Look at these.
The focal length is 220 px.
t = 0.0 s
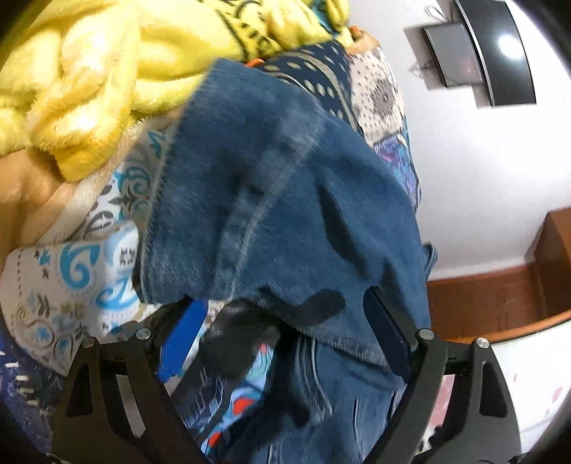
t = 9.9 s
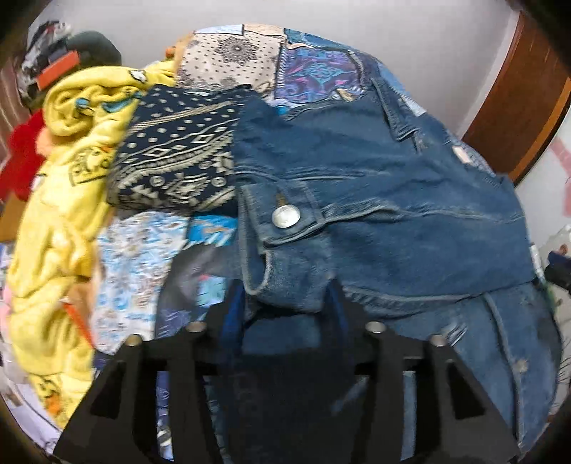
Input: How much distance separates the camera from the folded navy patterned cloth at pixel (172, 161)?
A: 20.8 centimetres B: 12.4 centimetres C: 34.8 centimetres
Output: A
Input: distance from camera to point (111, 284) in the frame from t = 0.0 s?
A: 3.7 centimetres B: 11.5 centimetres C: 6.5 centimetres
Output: C
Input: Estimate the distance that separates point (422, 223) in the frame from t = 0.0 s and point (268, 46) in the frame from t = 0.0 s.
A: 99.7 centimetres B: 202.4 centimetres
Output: B
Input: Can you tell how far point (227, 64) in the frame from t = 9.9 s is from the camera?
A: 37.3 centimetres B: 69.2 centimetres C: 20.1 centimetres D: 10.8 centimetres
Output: A
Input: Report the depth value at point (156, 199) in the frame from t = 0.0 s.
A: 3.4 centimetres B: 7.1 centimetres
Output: B
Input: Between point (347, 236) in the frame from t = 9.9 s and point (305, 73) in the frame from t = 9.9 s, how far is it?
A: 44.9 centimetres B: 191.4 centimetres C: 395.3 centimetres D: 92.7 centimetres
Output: A
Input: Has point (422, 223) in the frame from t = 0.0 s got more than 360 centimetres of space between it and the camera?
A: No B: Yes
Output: A
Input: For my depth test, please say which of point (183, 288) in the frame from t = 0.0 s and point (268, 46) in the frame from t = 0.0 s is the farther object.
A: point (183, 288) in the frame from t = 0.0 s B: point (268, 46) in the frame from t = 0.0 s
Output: B
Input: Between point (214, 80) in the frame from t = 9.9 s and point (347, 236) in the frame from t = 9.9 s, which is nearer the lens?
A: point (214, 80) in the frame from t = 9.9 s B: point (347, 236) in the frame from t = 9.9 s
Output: B
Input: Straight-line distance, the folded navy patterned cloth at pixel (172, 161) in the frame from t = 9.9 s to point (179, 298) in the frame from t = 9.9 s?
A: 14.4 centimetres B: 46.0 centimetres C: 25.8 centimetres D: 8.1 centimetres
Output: A
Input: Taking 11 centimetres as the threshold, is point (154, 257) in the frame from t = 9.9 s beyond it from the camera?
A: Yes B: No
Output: A
